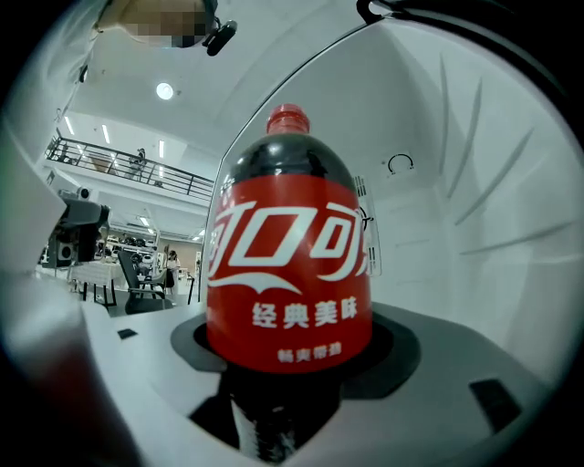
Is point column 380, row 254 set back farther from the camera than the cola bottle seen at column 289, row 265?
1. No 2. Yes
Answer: 2
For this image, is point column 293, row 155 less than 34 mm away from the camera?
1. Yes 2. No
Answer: 2
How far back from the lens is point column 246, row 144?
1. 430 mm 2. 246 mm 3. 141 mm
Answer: 2
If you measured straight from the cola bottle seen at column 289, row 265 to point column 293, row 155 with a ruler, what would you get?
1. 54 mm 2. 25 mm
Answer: 1
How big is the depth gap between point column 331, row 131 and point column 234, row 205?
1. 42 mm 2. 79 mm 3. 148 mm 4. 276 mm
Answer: 3
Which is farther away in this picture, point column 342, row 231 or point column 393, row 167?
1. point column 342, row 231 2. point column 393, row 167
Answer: 2
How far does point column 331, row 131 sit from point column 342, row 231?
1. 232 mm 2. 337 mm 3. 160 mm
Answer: 1
